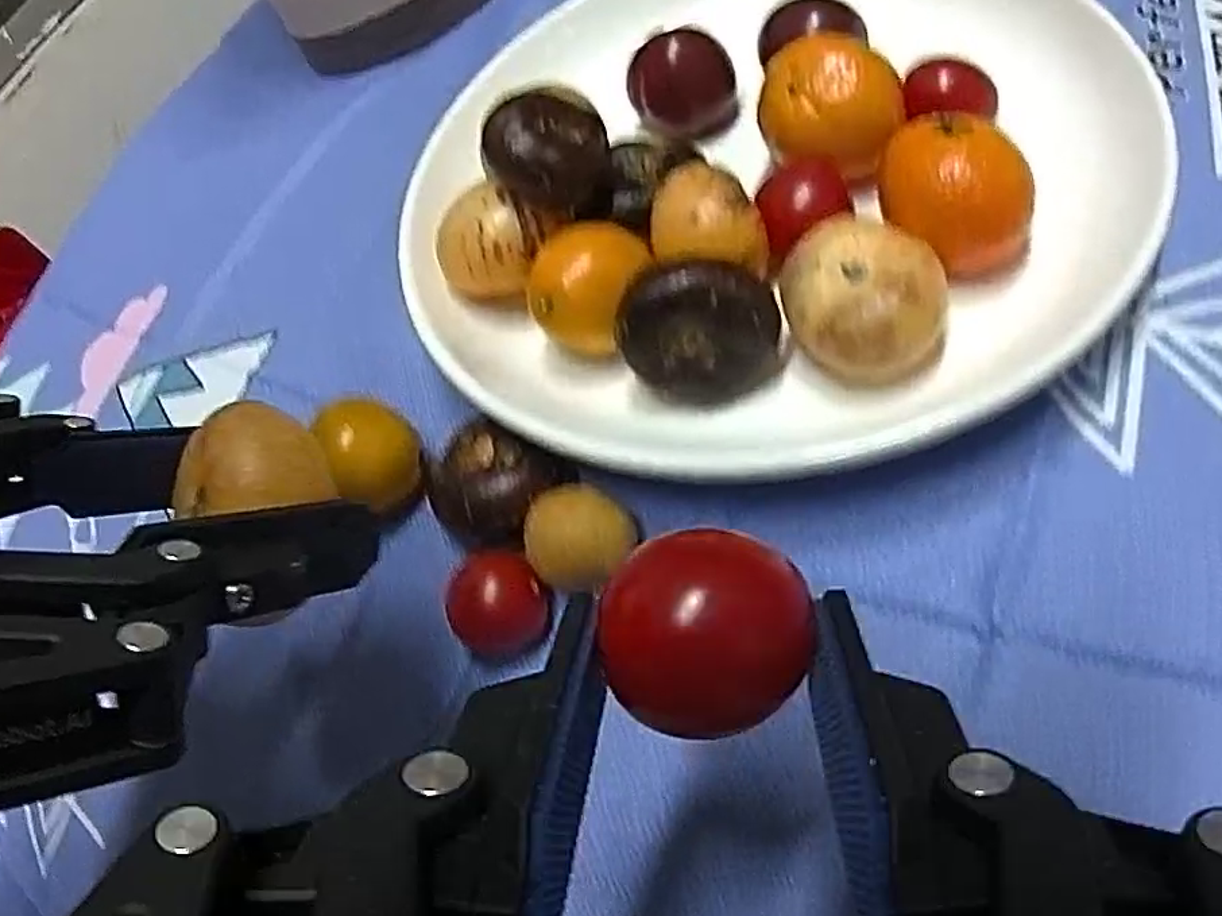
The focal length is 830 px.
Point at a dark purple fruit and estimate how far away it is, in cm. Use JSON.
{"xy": [683, 82], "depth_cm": 26.9}
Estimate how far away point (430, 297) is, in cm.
25.0
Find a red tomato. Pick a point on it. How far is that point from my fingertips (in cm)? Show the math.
Where the fingertips would meet: at (709, 642), depth ~ 12.9 cm
Red tomato: at (704, 623), depth ~ 10.3 cm
Ahead = object depth - fingertip depth = 10.3 - 12.9 = -2.6 cm
Right of the fingertips ~ -0.1 cm
Down from the fingertips ~ -1.0 cm
Total distance = sqrt(ahead**2 + right**2 + down**2) = sqrt((-2.6)**2 + (-0.1)**2 + (-1.0)**2) = 2.8 cm
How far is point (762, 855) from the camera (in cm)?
17.5
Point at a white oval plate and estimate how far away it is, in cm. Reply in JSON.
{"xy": [1087, 112], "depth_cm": 24.0}
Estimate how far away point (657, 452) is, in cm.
19.7
